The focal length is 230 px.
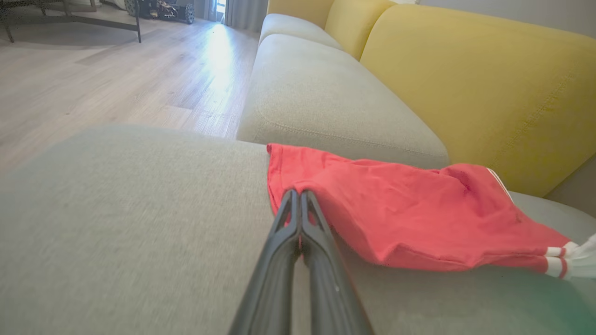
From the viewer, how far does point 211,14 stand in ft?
9.60

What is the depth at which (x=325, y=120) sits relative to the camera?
53.1 cm

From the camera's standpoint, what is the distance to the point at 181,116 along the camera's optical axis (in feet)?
3.42

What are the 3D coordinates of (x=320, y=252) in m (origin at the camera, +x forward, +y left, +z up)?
(0.072, -0.007, -0.024)

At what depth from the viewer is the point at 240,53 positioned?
2.08 metres

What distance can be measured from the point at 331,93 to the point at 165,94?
950 millimetres

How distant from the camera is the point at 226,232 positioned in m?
0.21

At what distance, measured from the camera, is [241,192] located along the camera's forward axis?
0.25m

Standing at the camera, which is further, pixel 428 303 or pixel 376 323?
pixel 428 303

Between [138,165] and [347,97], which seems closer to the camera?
[138,165]

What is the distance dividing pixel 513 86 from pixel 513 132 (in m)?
0.11

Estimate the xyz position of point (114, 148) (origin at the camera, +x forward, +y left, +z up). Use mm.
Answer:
(273, 224, 36)

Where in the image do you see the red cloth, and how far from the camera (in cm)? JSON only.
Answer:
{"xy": [400, 209], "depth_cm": 26.2}

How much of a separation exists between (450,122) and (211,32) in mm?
2696

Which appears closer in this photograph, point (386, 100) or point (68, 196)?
point (68, 196)

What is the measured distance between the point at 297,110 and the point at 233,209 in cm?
35.9

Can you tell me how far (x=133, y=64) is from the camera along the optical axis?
133.9 centimetres

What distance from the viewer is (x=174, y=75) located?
4.462 ft
